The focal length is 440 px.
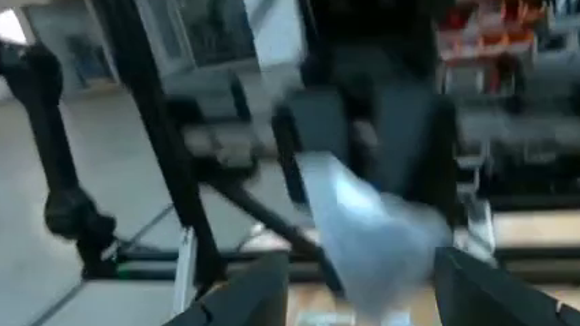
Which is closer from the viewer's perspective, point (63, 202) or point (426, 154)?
point (426, 154)

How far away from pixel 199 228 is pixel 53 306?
81.78 inches

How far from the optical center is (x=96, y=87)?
205.56 inches

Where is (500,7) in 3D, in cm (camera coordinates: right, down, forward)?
(118.1, -87.1, 245.9)

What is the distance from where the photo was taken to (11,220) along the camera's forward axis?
3664 mm

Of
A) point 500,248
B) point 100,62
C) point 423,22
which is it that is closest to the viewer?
point 423,22

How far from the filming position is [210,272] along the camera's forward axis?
72.6 cm

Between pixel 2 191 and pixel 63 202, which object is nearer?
pixel 63 202

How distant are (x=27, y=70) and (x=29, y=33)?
4953mm

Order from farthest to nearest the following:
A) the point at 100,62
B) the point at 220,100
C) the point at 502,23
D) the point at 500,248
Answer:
the point at 100,62, the point at 502,23, the point at 500,248, the point at 220,100

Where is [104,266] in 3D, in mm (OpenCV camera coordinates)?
(-336, 189, 813)

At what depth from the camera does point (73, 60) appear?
5.080m

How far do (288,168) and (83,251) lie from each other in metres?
0.729

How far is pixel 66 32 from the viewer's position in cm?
499.3

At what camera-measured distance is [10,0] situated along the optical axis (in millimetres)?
4759

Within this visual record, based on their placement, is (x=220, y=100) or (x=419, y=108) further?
(x=220, y=100)

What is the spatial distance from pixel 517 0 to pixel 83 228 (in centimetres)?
250.6

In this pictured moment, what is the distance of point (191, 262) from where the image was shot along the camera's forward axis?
68.6 centimetres

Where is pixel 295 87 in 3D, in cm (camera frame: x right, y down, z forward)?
(0.3, -3.0, 18.3)

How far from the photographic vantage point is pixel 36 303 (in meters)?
2.399

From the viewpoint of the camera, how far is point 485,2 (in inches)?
98.00

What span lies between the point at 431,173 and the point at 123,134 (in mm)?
5242

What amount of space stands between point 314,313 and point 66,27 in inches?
207.45
